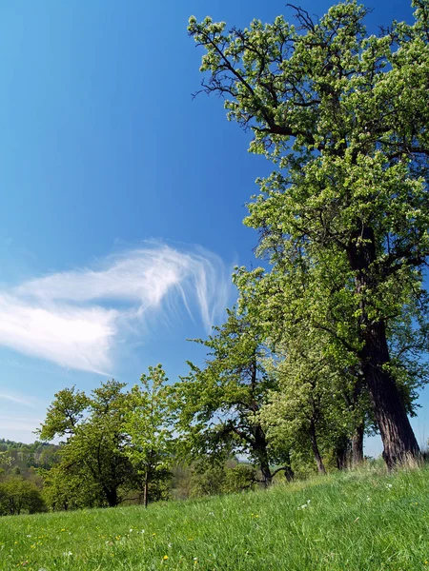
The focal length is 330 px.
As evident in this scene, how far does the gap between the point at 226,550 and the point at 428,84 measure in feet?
47.4

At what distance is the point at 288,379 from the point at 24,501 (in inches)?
3038

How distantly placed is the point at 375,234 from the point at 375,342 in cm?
434

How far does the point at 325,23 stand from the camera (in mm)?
14266

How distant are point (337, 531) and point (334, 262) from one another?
9165mm

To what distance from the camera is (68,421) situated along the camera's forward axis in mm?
41281

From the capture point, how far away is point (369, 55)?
12.5 metres

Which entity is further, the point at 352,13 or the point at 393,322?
the point at 393,322

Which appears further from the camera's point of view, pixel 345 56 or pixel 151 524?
pixel 345 56

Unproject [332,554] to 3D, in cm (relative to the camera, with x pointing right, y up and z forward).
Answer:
(117, -269, 334)

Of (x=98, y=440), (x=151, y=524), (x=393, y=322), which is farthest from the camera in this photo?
(x=98, y=440)

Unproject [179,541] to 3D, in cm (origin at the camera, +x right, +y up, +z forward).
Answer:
(-48, -356, 464)

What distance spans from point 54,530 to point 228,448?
837 inches

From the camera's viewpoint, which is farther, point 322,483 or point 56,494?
point 56,494

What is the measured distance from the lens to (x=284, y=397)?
81.0 ft

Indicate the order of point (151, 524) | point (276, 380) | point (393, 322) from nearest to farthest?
point (151, 524)
point (393, 322)
point (276, 380)

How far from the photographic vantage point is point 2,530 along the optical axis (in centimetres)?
1031

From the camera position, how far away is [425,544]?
11.0 feet

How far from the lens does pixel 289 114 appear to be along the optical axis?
14.2m

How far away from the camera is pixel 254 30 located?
13594 millimetres

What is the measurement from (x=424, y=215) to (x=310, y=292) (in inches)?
164

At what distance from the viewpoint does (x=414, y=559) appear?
3164mm

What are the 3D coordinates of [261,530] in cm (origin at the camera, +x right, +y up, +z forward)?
(65, -338, 461)
